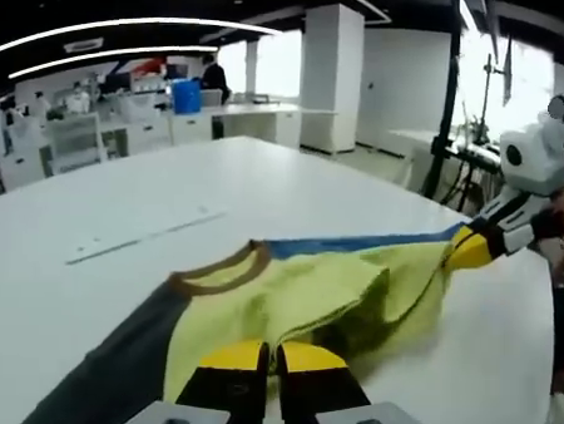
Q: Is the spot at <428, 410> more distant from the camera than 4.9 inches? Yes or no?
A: Yes
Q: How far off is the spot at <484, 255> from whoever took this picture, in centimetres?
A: ~20 centimetres
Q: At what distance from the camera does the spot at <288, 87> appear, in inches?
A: ~205 inches
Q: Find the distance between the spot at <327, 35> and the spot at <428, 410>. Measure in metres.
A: ~4.70 metres
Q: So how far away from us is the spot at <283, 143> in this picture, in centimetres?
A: ~314 centimetres
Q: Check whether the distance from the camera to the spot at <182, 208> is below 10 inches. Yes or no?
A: No
